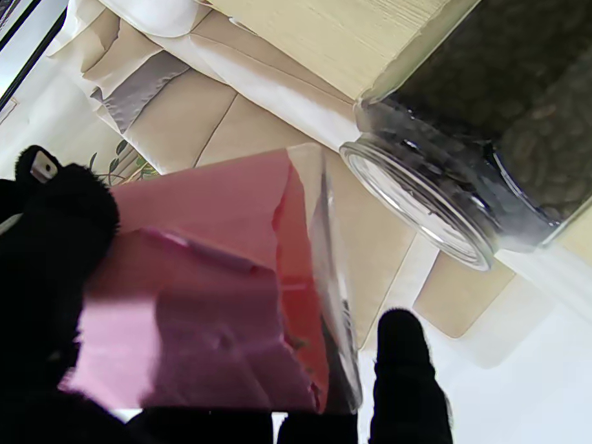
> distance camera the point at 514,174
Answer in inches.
5.8
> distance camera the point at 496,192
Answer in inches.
6.1
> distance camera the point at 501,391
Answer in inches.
17.8
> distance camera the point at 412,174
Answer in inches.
6.6
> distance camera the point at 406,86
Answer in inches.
6.5
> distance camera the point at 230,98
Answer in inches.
25.5
